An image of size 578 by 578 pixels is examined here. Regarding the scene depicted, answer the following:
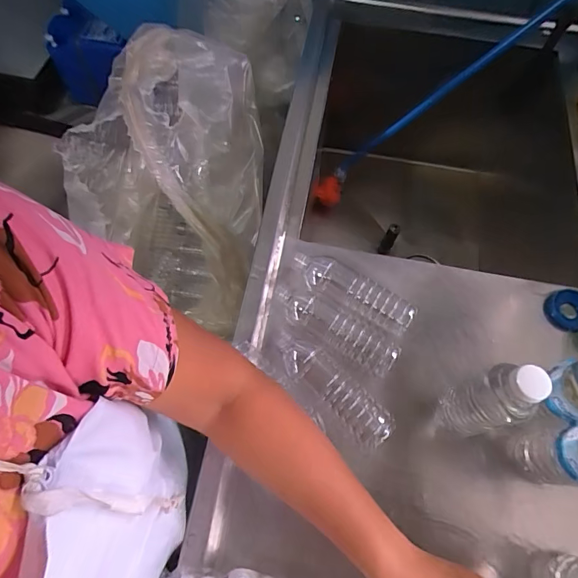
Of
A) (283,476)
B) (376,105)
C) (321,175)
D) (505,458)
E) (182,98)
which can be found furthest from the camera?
(321,175)

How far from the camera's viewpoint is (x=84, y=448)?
245 mm

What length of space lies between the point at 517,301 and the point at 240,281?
516 millimetres

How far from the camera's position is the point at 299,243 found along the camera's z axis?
0.601 m

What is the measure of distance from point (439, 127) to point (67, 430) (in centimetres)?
103.2

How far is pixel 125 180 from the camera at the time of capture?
2.898 ft

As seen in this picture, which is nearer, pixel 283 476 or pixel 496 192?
pixel 283 476

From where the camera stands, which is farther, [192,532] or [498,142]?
[498,142]

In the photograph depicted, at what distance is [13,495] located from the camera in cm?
20.7

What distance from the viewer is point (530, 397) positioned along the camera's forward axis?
1.163 ft

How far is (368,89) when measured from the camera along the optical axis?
99.9 cm

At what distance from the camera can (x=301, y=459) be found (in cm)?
35.9

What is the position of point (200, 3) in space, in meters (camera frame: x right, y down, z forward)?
(-0.233, -0.754, 1.090)

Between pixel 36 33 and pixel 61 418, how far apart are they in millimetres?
1789

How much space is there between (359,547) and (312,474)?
6.8 cm

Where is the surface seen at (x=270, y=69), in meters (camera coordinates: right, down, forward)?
(-0.052, -0.631, 1.184)

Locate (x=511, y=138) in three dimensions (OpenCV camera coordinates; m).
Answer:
(0.541, -0.366, 1.003)

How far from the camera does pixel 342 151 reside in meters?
1.152

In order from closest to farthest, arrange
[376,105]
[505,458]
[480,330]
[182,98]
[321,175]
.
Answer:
[505,458] < [480,330] < [182,98] < [376,105] < [321,175]

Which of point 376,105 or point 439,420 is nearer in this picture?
point 439,420

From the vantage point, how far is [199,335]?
0.355 meters

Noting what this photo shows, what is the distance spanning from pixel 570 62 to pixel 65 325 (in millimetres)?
1036

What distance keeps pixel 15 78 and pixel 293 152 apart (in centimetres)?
142.2
